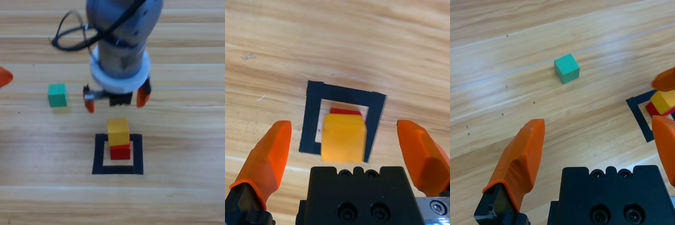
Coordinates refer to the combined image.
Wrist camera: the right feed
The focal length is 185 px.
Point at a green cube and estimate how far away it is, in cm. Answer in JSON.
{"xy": [566, 68], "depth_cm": 37.9}
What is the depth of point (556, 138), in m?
0.370
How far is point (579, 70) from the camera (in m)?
0.391
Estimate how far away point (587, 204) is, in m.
0.067
